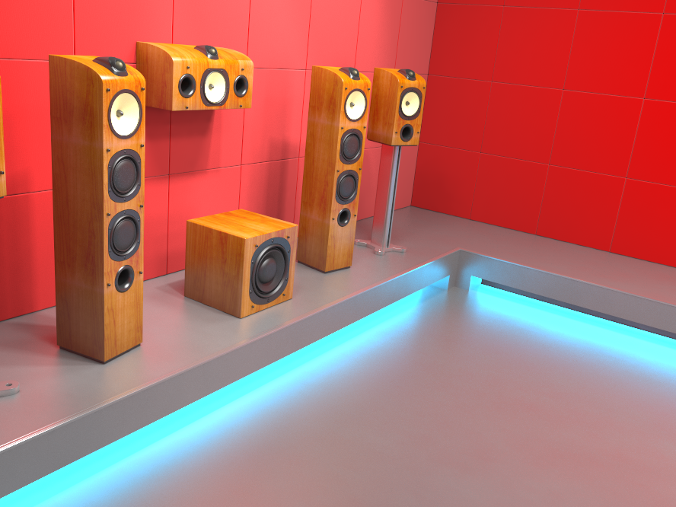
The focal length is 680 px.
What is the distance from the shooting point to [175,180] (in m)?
3.20

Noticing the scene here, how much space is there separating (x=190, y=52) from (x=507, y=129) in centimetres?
263

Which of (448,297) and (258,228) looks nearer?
(258,228)

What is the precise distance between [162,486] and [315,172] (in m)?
1.82

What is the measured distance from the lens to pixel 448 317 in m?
3.81

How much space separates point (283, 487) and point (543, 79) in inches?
134

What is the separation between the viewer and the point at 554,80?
451 cm

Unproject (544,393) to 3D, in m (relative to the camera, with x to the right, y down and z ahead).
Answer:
(0.92, 0.63, 3.04)

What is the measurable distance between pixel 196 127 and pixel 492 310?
1994 millimetres

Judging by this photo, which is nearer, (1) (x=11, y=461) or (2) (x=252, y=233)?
(1) (x=11, y=461)

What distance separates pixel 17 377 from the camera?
223 cm

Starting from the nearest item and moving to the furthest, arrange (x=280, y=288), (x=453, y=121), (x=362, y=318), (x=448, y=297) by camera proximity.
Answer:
(x=280, y=288), (x=362, y=318), (x=448, y=297), (x=453, y=121)

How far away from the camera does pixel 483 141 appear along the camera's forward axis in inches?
192

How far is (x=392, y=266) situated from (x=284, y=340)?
43.4 inches

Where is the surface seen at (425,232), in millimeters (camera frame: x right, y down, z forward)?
(586, -141, 4562)

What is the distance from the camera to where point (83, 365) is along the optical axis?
2355 millimetres

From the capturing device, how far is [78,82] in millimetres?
2123

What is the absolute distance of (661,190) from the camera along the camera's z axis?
428 cm

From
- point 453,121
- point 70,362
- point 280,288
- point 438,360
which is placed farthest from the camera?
point 453,121

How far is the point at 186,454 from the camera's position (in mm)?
2337

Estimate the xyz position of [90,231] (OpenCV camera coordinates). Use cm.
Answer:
(-83, -7, 225)

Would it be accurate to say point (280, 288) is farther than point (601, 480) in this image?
Yes

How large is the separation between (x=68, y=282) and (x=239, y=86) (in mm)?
1266
